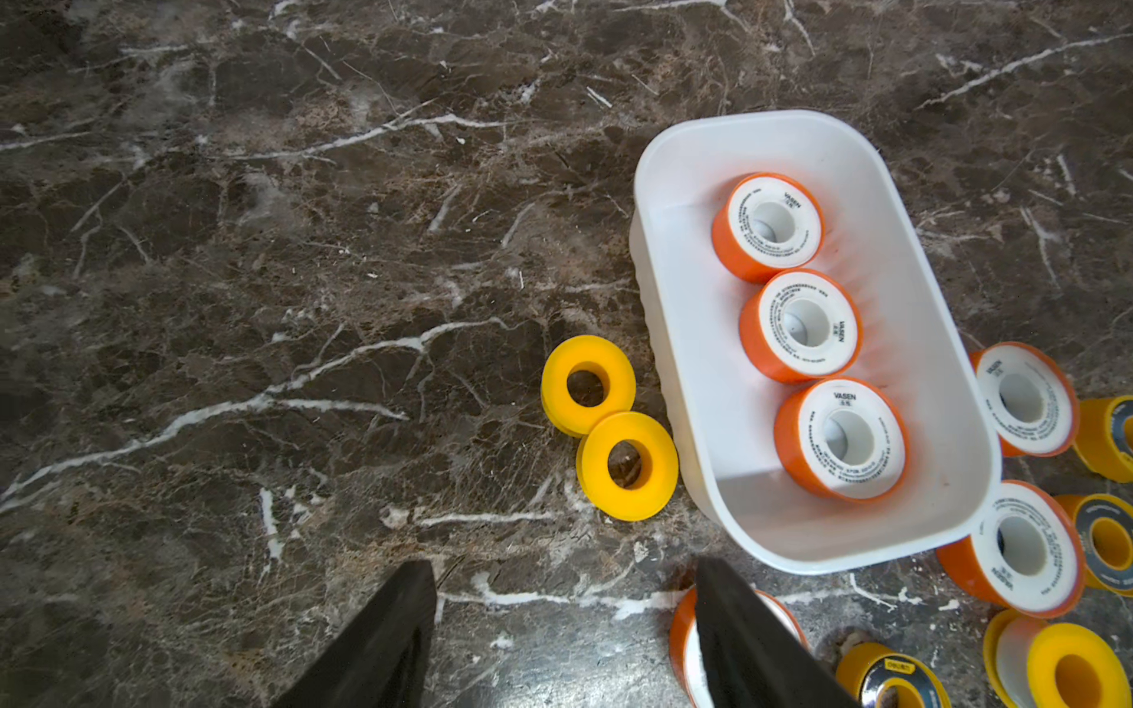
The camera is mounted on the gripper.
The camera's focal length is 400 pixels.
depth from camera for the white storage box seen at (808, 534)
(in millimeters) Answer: Around 223 millimeters.
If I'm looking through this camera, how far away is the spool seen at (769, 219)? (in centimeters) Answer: Around 28.8 centimeters.
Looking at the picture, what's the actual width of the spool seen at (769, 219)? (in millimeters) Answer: Around 67 millimeters.
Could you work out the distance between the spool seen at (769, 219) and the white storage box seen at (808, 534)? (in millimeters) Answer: Around 197 millimeters.
